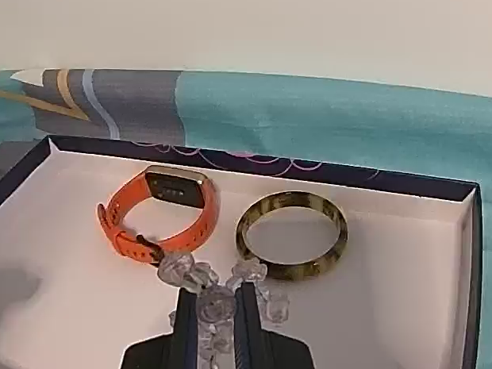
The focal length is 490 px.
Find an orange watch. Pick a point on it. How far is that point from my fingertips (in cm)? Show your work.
Where the fingertips would meet: pixel (216, 316), depth ≈ 12.9 cm
Orange watch: pixel (158, 182), depth ≈ 30.4 cm
Forward = object depth - fingertip depth = 30.4 - 12.9 = 17.5 cm
Right of the fingertips ≈ -3.5 cm
Down from the fingertips ≈ -3.6 cm
Total distance = √(forward² + right² + down²) = √(17.5² + (-3.5)² + (-3.6)²) = 18.2 cm
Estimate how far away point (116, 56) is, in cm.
39.3
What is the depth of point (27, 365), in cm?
23.1
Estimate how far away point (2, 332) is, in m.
0.251
